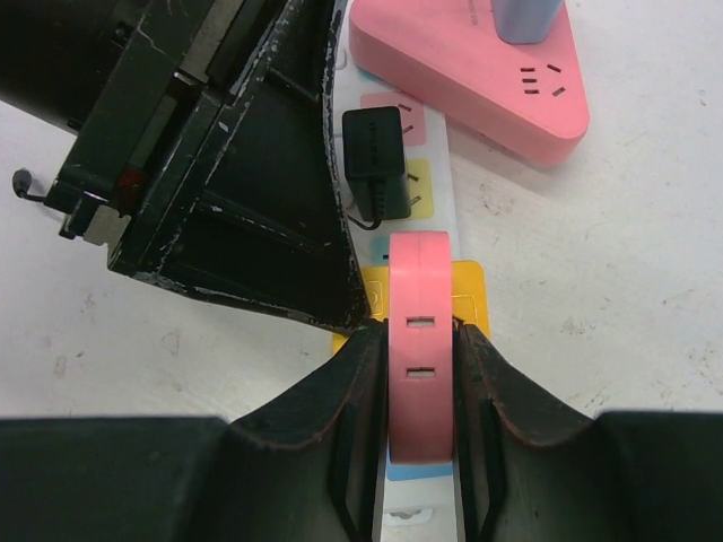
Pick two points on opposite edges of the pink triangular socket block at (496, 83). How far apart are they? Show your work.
Actual size ≈ 10.6 cm
Edges: (388, 83), (583, 83)
Size in pixels = 583 - 388 = 195 px
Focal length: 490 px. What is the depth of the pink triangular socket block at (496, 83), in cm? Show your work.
Distance = focal length × actual size / size in pixels = 490 × 10.6 / 195 = 26.6 cm
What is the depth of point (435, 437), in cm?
12.3
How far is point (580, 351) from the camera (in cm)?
27.2
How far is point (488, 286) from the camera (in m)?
0.279
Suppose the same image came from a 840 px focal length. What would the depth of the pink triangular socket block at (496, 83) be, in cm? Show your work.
Distance = focal length × actual size / size in pixels = 840 × 10.6 / 195 = 45.7 cm
